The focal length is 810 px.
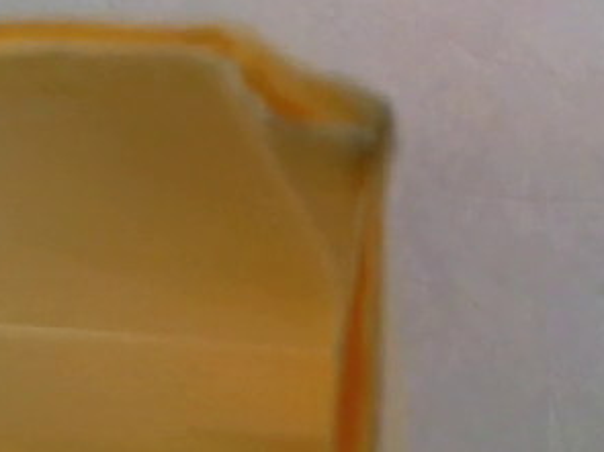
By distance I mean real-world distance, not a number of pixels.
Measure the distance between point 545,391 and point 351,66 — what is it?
0.144 m

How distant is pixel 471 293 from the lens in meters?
0.248

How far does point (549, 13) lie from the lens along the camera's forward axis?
32.6 centimetres

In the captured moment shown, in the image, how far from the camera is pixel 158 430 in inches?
5.17

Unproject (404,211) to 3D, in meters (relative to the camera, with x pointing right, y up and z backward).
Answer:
(0.034, 0.005, -0.266)

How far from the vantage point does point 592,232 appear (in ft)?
0.858

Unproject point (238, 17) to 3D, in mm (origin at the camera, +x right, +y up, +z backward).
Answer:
(-25, 84, -324)

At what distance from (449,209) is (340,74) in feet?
0.238

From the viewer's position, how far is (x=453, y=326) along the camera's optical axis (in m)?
0.241

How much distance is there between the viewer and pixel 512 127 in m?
0.289

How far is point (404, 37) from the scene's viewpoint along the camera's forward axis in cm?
31.8

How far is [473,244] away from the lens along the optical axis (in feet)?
0.848

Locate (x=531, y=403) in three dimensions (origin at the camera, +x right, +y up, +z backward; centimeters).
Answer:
(6.5, -5.1, -22.6)

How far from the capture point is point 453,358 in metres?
0.235

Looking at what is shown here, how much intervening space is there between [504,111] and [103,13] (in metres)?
0.164
